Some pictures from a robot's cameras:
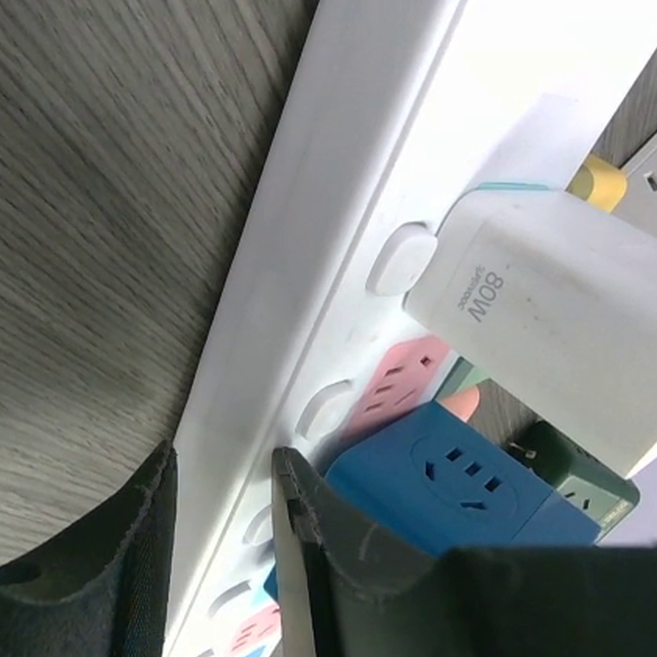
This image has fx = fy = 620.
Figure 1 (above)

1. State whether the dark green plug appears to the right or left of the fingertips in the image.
right
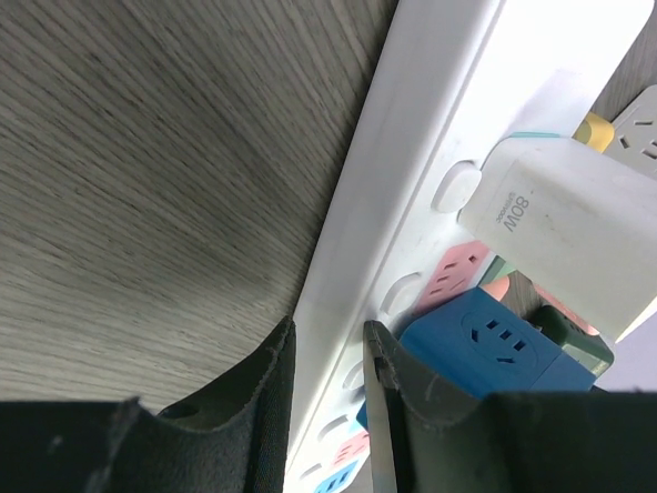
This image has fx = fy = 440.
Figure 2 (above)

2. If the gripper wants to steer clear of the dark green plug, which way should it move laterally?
left
